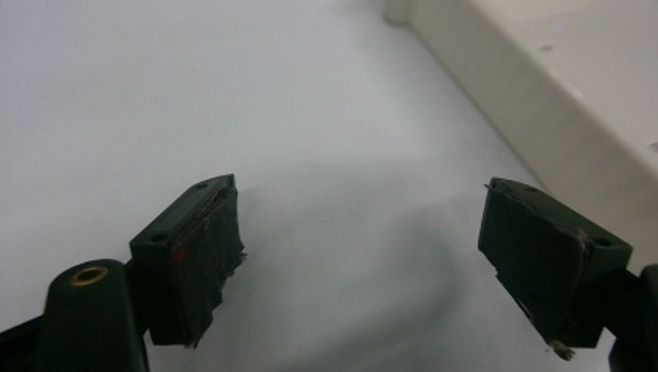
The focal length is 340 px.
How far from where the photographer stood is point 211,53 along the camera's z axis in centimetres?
15.8

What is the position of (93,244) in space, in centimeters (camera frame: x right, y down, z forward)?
(-7.8, 1.9, 11.0)

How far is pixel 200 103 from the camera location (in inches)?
5.57

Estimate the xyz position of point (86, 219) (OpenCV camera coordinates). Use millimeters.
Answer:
(-83, 11, 115)

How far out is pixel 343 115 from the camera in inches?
5.56

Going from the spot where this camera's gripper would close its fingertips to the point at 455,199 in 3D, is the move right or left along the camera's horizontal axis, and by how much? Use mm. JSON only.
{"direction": "right", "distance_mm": 36}

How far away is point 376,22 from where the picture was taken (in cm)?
17.3

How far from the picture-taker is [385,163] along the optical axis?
5.10 inches

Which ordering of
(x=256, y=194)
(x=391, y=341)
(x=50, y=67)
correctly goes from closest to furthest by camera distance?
(x=391, y=341)
(x=256, y=194)
(x=50, y=67)

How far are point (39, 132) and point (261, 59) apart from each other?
0.094 m

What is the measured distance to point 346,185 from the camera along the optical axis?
0.407ft

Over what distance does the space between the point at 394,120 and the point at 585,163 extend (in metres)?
0.068

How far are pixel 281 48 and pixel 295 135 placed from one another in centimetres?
5.3

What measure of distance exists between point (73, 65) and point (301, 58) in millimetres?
102

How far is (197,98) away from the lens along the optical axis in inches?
5.62

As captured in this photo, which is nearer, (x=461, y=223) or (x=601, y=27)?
(x=461, y=223)

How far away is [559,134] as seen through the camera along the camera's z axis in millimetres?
113

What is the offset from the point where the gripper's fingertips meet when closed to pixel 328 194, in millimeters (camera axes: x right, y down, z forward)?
(-10, -4, 9)

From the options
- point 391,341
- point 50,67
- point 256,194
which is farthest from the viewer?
point 50,67

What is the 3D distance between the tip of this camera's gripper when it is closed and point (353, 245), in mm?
13

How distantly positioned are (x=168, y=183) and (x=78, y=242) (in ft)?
0.110

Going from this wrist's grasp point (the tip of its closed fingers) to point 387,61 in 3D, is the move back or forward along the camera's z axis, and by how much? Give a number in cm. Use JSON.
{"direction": "forward", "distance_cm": 4.5}

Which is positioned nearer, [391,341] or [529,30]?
[391,341]

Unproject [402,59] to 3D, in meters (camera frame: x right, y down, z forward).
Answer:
(0.035, -0.060, 0.159)

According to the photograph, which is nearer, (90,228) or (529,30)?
(90,228)

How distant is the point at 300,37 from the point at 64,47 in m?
0.110

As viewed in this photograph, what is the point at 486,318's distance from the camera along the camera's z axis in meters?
0.102
